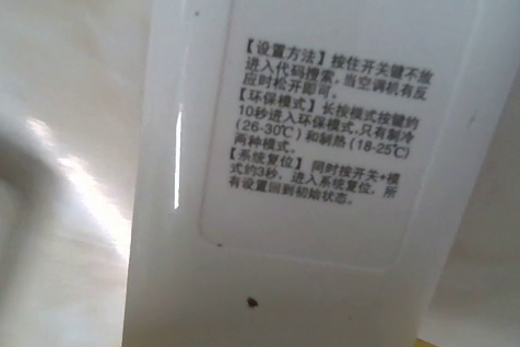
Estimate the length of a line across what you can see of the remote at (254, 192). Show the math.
True span ≈ 5.0 cm
Edges: (137, 182), (462, 212)
Apparent span = √((462 - 137)² + (212 - 182)²) = 326 px
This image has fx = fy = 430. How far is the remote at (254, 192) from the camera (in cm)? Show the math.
Depth = focal length · true span / apparent span = 430 · 5.0 / 326 = 6.6 cm
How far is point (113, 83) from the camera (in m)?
0.107
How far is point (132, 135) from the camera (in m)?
0.109
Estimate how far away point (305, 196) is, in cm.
6.3
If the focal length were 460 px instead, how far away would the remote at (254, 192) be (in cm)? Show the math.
Depth = focal length · true span / apparent span = 460 · 5.0 / 326 = 7.1 cm
